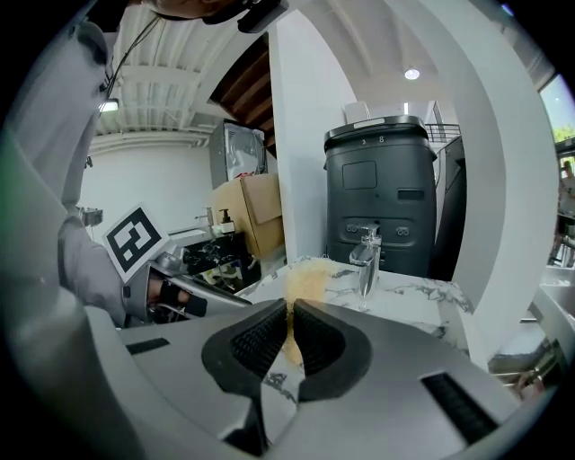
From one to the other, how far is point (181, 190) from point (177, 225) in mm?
810

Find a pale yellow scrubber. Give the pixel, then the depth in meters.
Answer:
(305,281), 0.112 meters

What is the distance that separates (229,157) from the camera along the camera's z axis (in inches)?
53.69

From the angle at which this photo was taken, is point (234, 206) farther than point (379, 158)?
Yes

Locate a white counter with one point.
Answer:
(415, 294)

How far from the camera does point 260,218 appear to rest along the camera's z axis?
2.401 ft

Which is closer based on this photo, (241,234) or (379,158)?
(379,158)

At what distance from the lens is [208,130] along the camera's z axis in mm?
2313

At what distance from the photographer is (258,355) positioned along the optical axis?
6.7cm

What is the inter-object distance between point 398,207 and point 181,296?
717 mm

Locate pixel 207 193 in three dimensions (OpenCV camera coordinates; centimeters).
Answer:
(-208.6, -96.9, 300.6)

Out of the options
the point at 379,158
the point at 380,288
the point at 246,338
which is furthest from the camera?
the point at 379,158

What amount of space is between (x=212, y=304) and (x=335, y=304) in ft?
0.893

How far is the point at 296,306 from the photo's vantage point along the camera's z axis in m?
0.099

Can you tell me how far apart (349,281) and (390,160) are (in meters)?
0.544

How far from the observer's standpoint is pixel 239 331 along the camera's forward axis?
5.9cm

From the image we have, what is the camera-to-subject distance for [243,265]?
2.665 ft

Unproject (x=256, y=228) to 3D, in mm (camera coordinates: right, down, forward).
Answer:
(-192, -20, 748)

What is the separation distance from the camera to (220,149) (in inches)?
53.66
